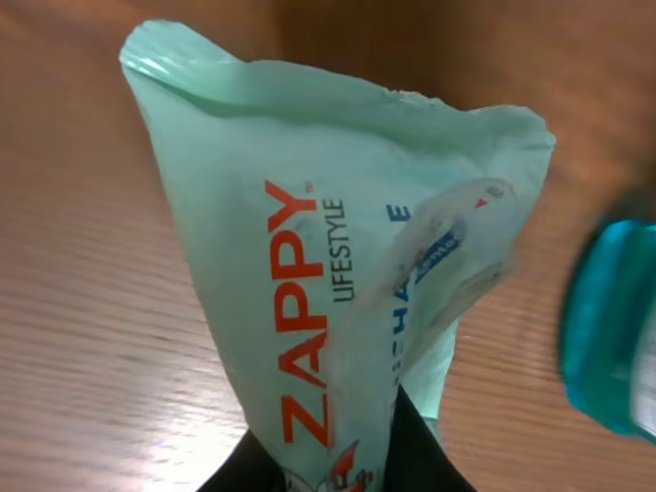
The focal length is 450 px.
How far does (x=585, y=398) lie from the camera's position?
0.167 meters

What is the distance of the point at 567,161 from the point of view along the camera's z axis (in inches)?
6.72

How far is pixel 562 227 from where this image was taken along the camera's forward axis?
0.174 meters

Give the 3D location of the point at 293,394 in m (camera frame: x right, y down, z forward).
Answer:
(-0.006, 0.024, 0.071)

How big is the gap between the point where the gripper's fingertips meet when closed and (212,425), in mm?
84

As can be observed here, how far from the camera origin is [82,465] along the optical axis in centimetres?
15.5

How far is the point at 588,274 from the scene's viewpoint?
6.74 inches

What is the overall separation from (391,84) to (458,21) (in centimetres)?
3.3

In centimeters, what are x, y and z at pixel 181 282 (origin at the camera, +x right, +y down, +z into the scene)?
(-5.0, 1.2, 15.2)

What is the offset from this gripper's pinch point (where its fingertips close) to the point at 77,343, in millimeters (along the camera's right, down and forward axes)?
(-84, -1, 53)

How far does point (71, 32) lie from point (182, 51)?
0.036 meters

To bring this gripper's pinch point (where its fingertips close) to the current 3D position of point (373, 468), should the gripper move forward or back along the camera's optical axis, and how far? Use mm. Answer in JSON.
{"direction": "back", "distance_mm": 28}

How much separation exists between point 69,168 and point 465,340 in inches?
6.04

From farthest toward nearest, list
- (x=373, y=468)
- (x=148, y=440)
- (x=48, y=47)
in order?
(x=148, y=440) > (x=48, y=47) > (x=373, y=468)

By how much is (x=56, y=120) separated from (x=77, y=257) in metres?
0.044

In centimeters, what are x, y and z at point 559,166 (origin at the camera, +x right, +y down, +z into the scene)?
(8.9, -3.1, 17.0)

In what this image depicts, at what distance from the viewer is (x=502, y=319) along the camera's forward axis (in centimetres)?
17.5

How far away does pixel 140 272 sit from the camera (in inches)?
5.86

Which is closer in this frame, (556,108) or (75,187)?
(75,187)

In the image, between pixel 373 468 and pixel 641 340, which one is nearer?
pixel 373 468

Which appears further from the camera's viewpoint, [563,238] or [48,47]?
[563,238]

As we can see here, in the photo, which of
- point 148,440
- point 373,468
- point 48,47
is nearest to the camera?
point 373,468

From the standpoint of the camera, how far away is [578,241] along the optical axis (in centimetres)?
17.6

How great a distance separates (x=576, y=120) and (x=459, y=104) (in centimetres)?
4.8

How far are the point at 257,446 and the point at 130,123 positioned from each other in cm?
11.5

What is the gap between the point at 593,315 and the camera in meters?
0.167

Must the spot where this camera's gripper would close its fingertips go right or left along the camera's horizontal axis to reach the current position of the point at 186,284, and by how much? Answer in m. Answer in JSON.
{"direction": "left", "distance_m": 0.048}
